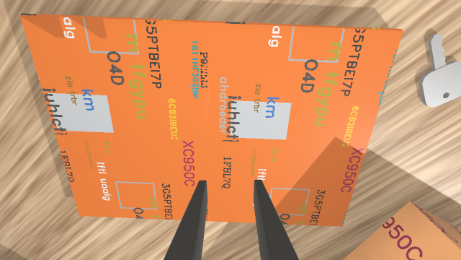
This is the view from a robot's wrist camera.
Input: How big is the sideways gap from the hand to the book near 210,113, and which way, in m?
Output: left 0.013 m
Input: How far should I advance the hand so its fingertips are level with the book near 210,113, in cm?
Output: 6.1 cm
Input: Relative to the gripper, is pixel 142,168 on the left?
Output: yes
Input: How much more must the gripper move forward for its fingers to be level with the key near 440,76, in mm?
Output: 67 mm
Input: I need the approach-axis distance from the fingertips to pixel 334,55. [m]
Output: 0.060 m
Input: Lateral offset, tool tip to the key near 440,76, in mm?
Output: right 140 mm
